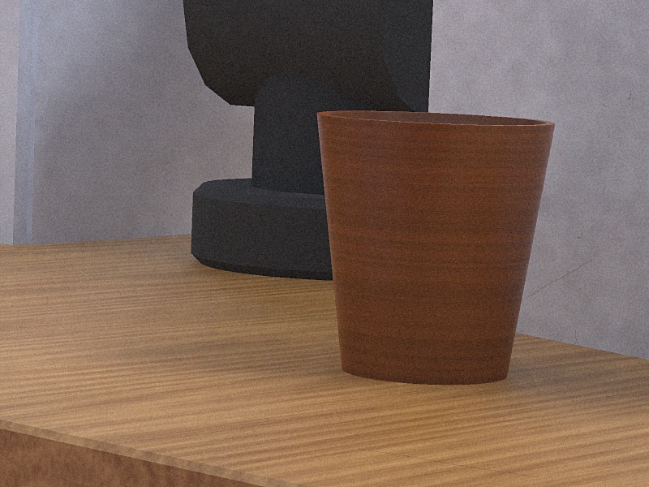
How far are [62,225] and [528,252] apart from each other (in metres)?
0.43

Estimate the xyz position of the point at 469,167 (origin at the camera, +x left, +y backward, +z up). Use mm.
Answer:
(-45, -798, 24)

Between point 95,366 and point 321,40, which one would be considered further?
point 321,40

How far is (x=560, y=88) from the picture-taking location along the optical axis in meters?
0.93

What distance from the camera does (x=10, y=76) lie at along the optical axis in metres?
1.19

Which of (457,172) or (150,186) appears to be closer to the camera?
(457,172)

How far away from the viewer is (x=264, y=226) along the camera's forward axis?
3.608 feet

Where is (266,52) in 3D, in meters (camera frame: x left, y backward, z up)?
(0.025, -1.118, 0.083)

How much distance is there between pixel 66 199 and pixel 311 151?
15.1cm

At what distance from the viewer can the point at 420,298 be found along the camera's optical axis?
80.7 centimetres

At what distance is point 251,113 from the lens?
1307 mm

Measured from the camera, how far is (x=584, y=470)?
67.4 centimetres

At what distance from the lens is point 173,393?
2.542 ft

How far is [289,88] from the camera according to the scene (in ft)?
3.67

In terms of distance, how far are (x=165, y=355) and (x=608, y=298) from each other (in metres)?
0.16

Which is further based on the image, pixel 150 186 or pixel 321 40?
pixel 150 186

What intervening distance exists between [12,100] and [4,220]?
2.22 inches

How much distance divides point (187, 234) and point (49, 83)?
125 mm

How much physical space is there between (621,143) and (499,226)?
0.359ft

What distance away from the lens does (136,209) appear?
49.17 inches

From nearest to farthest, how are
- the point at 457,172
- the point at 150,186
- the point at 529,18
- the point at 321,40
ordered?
the point at 457,172 → the point at 529,18 → the point at 321,40 → the point at 150,186

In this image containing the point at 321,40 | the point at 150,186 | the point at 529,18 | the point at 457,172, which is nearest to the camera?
the point at 457,172

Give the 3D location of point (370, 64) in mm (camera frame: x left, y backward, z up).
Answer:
(-20, -1090, 76)
